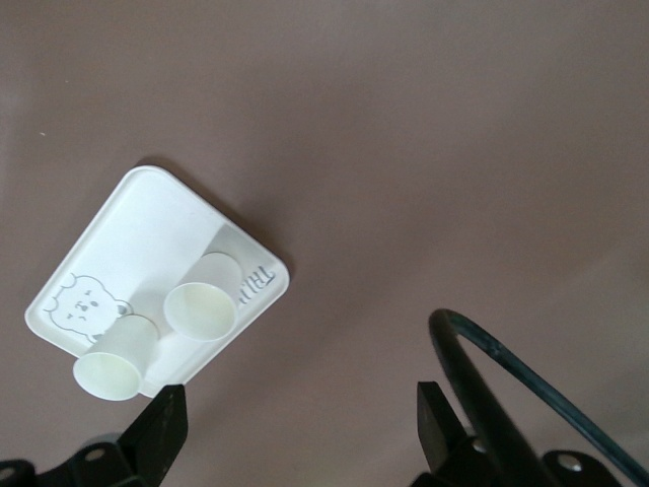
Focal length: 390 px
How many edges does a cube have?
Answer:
A cube has twelve edges.
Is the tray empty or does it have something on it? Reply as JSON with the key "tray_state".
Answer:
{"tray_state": "has something on it"}
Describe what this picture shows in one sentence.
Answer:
Two white cups sit on a white tray with a cartoon animal drawing, on a plain brownish surface, with black gripper parts and a dark cable at the bottom of the view.
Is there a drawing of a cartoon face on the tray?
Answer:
Yes, there is a simple line drawing of a cartoon animal face on it.
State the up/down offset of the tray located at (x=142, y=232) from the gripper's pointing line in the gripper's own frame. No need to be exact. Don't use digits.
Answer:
Up by forty millimetres.
